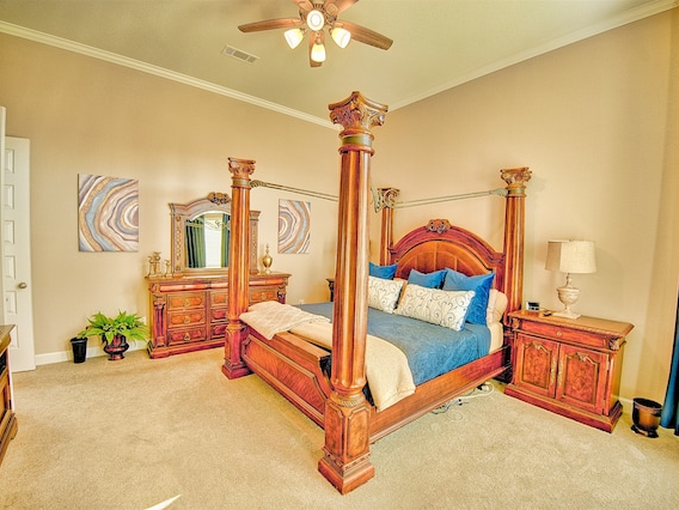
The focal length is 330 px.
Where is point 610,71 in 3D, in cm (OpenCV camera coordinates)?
(250, -169, 292)

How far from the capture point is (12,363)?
3449 millimetres

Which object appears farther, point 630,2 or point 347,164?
point 630,2

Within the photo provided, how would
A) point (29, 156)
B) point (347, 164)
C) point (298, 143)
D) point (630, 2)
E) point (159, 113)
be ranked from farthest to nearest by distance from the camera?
1. point (298, 143)
2. point (159, 113)
3. point (29, 156)
4. point (630, 2)
5. point (347, 164)

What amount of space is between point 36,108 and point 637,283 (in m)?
6.09

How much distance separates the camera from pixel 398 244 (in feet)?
15.4

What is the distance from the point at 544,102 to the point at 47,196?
5.40 metres

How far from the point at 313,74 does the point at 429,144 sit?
5.81 ft

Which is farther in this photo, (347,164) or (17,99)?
(17,99)

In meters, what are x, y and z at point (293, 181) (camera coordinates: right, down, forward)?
(-0.73, -1.19, 5.36)

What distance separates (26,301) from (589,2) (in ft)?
19.4

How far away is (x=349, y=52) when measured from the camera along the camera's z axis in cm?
361

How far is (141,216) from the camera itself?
13.6 ft

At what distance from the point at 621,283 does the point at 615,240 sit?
1.27ft

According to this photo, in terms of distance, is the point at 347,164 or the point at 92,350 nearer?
the point at 347,164

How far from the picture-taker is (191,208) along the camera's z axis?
14.5 ft

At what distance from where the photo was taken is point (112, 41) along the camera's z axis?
11.8 ft

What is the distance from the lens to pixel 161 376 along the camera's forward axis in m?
3.42

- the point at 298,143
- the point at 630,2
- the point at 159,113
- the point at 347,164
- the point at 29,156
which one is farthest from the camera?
the point at 298,143

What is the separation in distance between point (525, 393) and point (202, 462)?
2.72 meters

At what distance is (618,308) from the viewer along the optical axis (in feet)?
9.28

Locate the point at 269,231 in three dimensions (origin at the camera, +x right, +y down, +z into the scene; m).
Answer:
(-1.07, -0.36, 5.13)

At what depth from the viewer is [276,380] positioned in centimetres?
290
